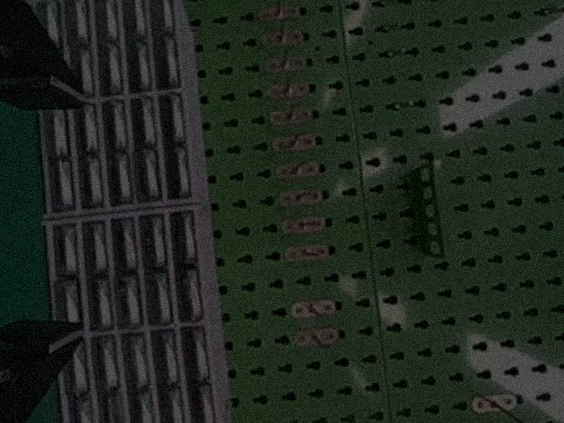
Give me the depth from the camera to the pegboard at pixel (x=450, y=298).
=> 689 mm
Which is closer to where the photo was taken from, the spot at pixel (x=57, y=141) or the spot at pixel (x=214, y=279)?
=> the spot at pixel (x=57, y=141)
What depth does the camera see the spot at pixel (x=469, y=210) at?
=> 704 mm
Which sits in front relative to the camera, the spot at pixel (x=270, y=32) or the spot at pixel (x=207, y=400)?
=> the spot at pixel (x=207, y=400)
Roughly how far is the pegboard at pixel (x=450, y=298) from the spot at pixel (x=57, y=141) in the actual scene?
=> 685 mm
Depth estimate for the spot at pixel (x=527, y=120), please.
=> 730 mm
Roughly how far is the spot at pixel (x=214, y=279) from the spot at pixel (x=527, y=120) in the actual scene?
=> 637 mm
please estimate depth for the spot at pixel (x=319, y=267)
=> 680 mm
